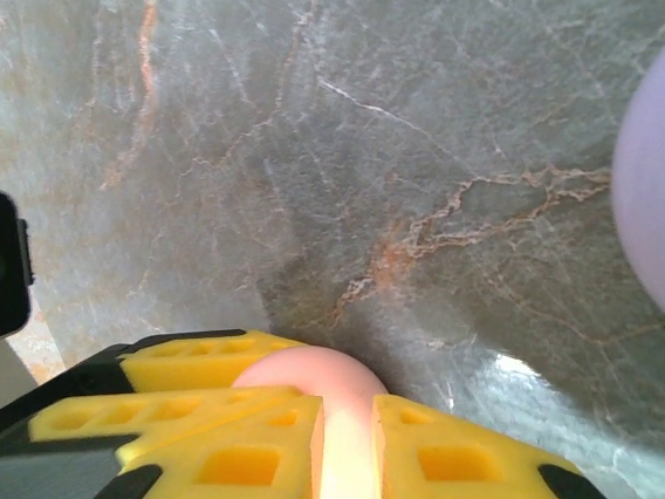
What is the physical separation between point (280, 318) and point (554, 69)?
111 millimetres

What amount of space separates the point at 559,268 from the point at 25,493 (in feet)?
0.37

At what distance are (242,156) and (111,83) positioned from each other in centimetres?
8.7

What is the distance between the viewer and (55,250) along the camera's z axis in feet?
1.19

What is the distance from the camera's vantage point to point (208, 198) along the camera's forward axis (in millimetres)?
158

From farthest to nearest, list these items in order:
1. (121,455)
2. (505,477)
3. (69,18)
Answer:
(69,18), (121,455), (505,477)

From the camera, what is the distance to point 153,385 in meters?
0.13

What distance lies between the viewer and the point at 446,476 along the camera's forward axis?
0.234ft

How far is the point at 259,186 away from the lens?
0.13 metres

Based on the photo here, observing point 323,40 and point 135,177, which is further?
point 135,177

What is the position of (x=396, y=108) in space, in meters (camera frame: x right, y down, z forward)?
(0.013, -0.028, 0.091)

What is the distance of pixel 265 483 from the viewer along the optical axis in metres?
0.07

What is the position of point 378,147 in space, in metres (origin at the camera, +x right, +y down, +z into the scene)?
(0.010, -0.022, 0.097)

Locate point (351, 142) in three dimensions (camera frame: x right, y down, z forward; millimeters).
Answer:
(4, -24, 103)

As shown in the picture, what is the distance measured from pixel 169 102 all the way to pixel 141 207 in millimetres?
66

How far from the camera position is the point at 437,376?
0.11 m

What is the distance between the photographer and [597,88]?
0.212 ft

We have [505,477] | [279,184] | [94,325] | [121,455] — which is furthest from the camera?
[94,325]

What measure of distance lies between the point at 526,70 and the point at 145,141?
0.489 feet

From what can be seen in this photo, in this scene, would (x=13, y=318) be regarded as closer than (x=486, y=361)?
No

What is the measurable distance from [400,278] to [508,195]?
0.113 ft

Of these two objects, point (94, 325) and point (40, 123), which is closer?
point (40, 123)

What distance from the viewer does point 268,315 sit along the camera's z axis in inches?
6.18
